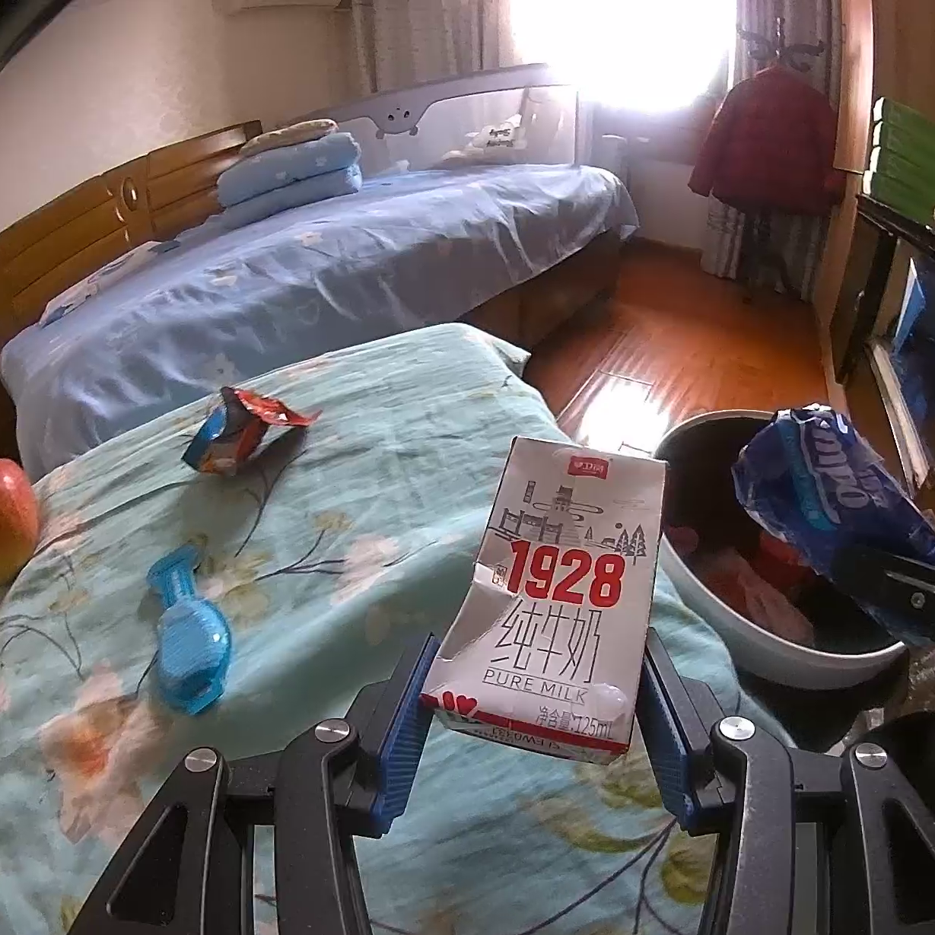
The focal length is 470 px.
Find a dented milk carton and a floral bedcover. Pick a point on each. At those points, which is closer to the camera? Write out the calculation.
Dented milk carton: pixel (556, 602), depth ≈ 11.0 cm
Floral bedcover: pixel (347, 488), depth ≈ 23.3 cm
Depths: 11.0 < 23.3
Answer: dented milk carton
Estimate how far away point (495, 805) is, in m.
0.131
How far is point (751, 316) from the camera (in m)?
1.609
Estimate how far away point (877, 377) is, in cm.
75.4
